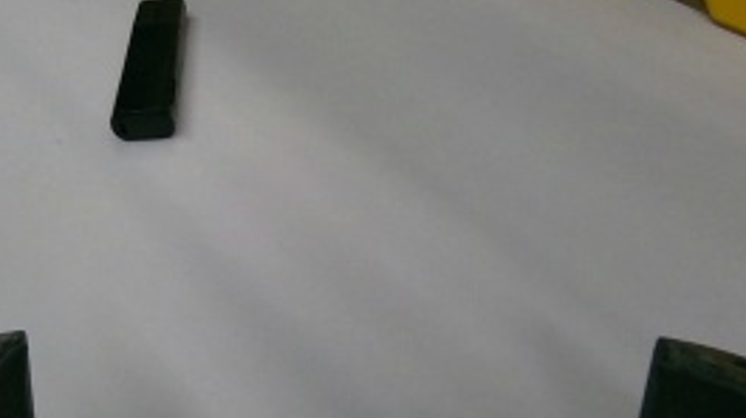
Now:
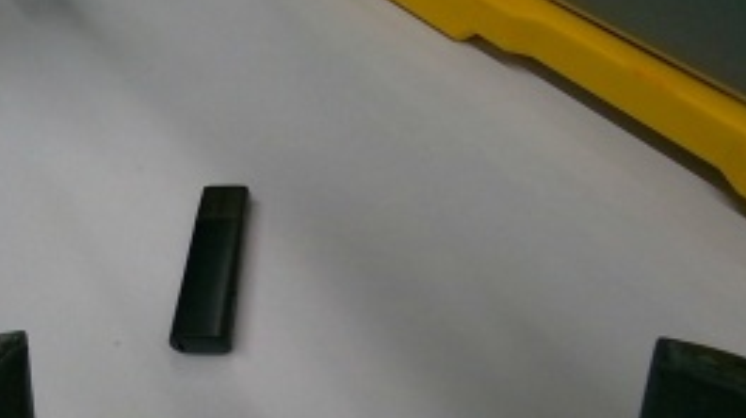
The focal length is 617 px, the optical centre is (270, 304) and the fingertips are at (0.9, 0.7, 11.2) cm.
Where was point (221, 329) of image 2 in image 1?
[164, 102]
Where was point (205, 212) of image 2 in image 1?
[142, 19]
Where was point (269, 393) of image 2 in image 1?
[215, 164]
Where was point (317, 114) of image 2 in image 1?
out of view
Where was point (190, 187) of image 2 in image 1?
[126, 10]
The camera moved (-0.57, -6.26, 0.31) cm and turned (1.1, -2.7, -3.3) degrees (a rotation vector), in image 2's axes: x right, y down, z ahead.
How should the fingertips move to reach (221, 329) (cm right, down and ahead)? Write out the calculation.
Match in image 1: (164, 102)
Lens distortion: small
Corrected for the turn = (164, 102) rotated by (-1.1, 2.7, 3.3) degrees = (206, 111)
Shift in y = 111 − 329 = -218 px
Pixels from centre = 111 − 304 = -193 px
Depth = (focal length × move down − pixels from centre × move ahead) ÷ shift = (617 × (-6.26) − (-193) × 0.31) ÷ (-218) = (-3862.42 − (-59.83)) ÷ (-218) = -3802.59 ÷ (-218) = 17.4 cm
Right of the camera = (x − centre x) × depth ÷ focal length = (221 − 270) × 17.4 ÷ 617 = -1.4 cm
Down from the camera = (y − centre y) × depth ÷ focal length = (329 − 304) × 17.4 ÷ 617 = 0.7 cm
From the fingertips = (right, down, depth) − fingertips = (-1.4, 0.7, 17.4) − (0.9, 0.7, 11.2) = (-2.3, 0.0, 6.2) cm
Between the fingers? no
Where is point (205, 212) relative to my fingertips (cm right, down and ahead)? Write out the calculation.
Match in image 1: (142, 19)
Lens distortion: small
Corrected for the turn = (142, 19) rotated by (-1.1, 2.7, 3.3) degrees = (189, 30)
Shift in y = 30 − 212 = -182 px
Pixels from centre = 30 − 304 = -274 px
Depth = (focal length × move down − pixels from centre × move ahead) ÷ shift = (617 × (-6.26) − (-274) × 0.31) ÷ (-182) = (-3862.42 − (-84.94)) ÷ (-182) = -3777.48 ÷ (-182) = 20.8 cm
Right of the camera = (x − centre x) × depth ÷ focal length = (205 − 270) × 20.8 ÷ 617 = -2.2 cm
Down from the camera = (y − centre y) × depth ÷ focal length = (212 − 304) × 20.8 ÷ 617 = -3.1 cm
From the fingertips = (right, down, depth) − fingertips = (-2.2, -3.1, 20.8) − (0.9, 0.7, 11.2) = (-3.1, -3.8, 9.6) cm
Between the fingers? no
